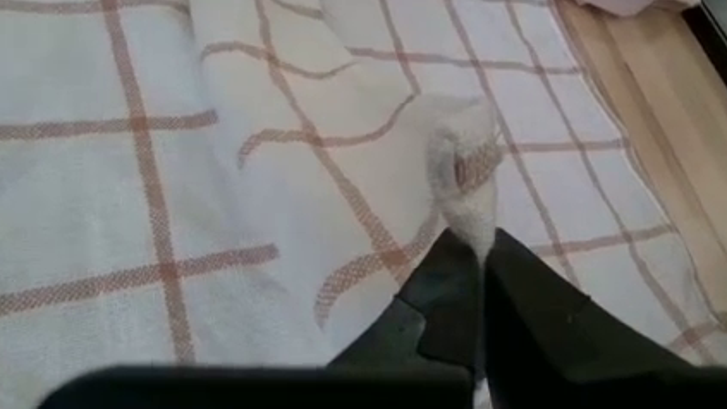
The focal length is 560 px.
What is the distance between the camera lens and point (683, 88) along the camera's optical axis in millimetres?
457

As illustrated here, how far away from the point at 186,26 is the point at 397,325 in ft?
0.819

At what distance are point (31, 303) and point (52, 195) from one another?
0.041m

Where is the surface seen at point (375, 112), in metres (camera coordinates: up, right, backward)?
(0.048, 0.007, -0.289)

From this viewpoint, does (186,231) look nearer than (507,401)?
No

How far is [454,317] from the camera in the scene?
6.9 centimetres

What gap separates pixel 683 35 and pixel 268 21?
0.430 meters

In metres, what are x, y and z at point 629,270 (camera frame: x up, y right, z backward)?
(-0.040, 0.158, -0.317)

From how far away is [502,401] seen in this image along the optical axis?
0.283 ft

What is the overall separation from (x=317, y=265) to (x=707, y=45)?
1.607 ft

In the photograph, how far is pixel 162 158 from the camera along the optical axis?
0.241m

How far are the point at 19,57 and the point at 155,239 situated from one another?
0.313 feet

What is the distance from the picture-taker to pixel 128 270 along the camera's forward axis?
0.215 m

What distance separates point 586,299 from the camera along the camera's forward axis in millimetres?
70

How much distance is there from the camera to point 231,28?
28.3 centimetres

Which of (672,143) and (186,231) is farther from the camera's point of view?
(672,143)

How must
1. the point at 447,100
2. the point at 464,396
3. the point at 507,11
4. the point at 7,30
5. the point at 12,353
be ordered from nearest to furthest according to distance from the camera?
the point at 464,396
the point at 12,353
the point at 7,30
the point at 447,100
the point at 507,11

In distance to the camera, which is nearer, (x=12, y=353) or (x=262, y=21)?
(x=12, y=353)

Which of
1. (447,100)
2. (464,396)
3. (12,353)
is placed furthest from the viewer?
(447,100)

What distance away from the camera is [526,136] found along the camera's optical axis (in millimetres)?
338

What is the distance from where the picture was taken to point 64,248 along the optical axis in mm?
211

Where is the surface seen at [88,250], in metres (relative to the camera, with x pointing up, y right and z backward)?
(-0.016, -0.098, -0.213)

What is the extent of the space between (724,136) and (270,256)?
1.367 feet
